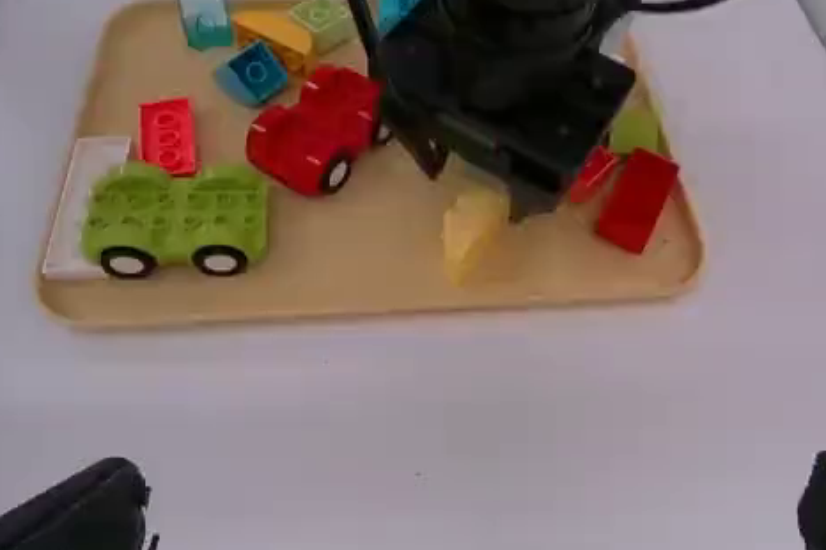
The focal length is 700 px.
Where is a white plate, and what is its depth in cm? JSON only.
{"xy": [70, 217], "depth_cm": 39.3}
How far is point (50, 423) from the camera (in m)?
0.341
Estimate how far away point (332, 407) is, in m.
0.358
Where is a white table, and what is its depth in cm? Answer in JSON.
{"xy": [490, 490], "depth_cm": 34.1}
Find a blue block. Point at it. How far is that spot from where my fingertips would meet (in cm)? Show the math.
Where the fingertips would meet: at (478, 494), depth ≈ 9.5 cm
Blue block: at (250, 73), depth ≈ 46.0 cm
Forward = object depth - fingertip depth = 46.0 - 9.5 = 36.5 cm
Right of the fingertips ≈ -14.9 cm
Down from the fingertips ≈ -14.4 cm
Straight-line distance = sqrt(forward^2 + right^2 + down^2) = sqrt(36.5^2 + (-14.9)^2 + (-14.4)^2) = 42.0 cm
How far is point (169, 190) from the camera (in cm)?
39.2
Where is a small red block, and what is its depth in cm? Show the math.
Location: (167, 137)
Opposite edges: (139, 140), (195, 135)
Size in pixels = sqrt((195 - 139)^2 + (140 - 135)^2) = 56 px
True size ≈ 3.5 cm
Distance = focal length * true size / size in pixels = 700 * 3.5 / 56 = 43.8 cm
